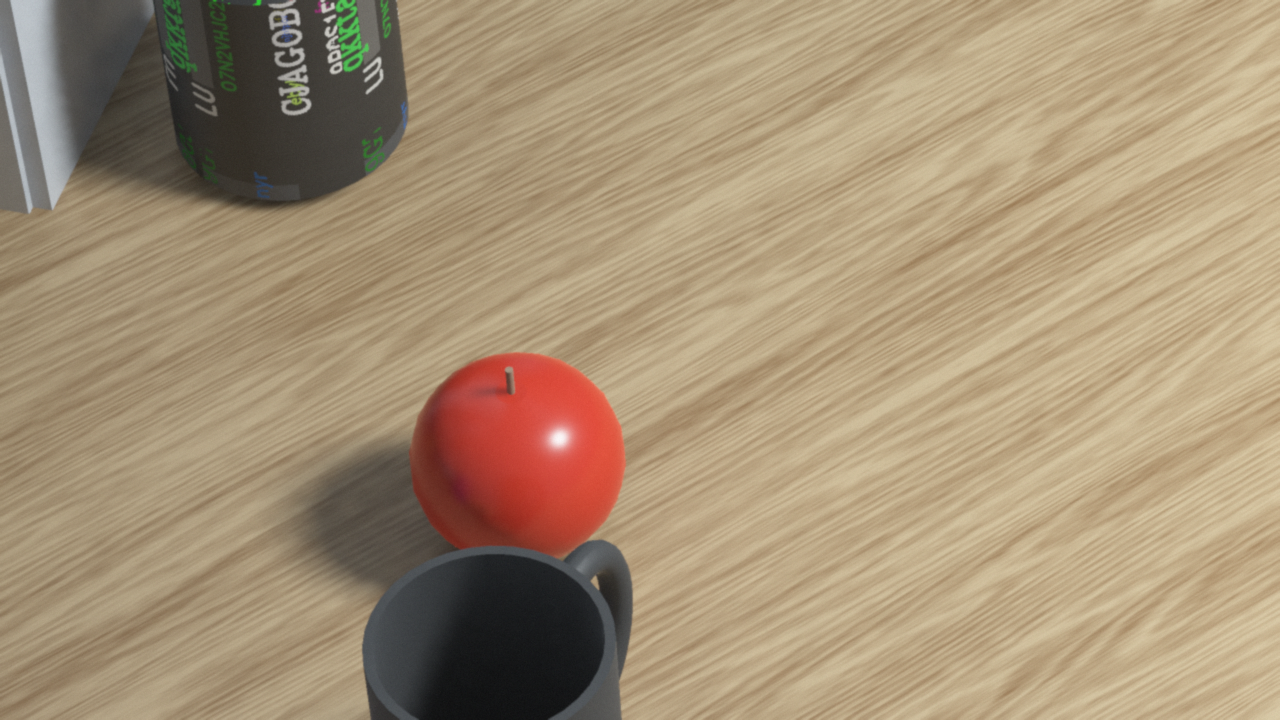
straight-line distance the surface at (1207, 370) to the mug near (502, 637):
0.3 m
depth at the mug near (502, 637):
1.3 m
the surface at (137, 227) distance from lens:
1.5 m
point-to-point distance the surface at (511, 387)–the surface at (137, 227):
0.2 m
